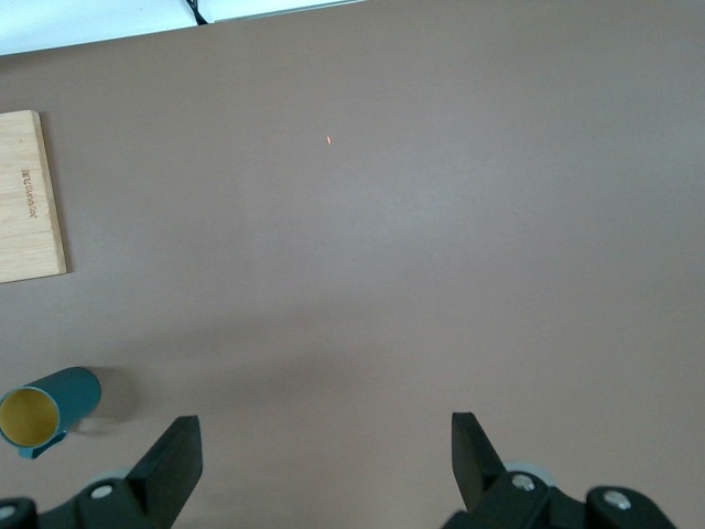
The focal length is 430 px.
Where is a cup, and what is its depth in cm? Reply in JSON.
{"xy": [40, 410], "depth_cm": 59.7}
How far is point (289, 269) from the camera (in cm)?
63.0
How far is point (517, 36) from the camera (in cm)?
61.8
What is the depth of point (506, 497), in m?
0.099
